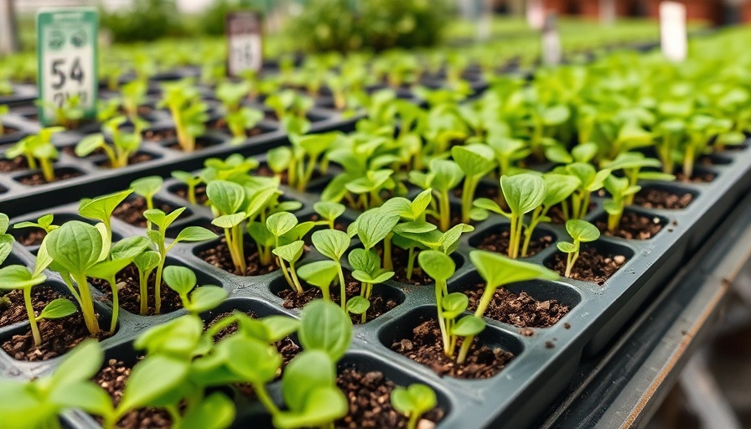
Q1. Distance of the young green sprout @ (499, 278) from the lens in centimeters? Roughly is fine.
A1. 40 centimeters

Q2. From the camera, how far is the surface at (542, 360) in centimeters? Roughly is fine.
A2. 39 centimeters

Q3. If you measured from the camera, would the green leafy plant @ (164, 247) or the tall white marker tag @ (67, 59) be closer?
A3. the green leafy plant

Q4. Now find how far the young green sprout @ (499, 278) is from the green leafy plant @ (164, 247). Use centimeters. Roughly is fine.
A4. 19 centimeters

